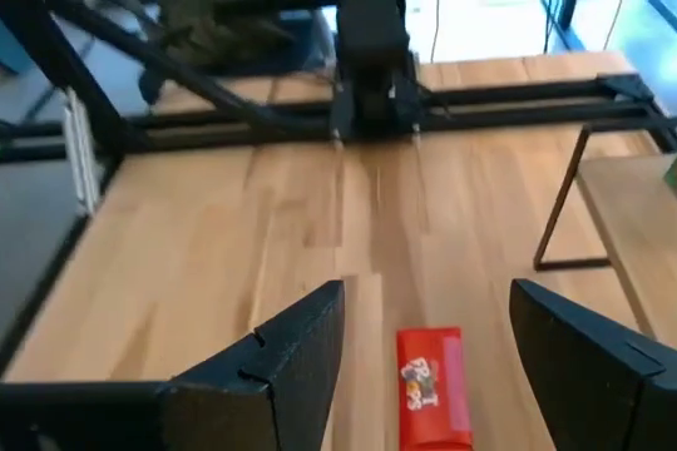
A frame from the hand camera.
**Question:** Hey, is the red box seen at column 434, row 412 within 10 in of your fingertips right now?
**Answer:** yes

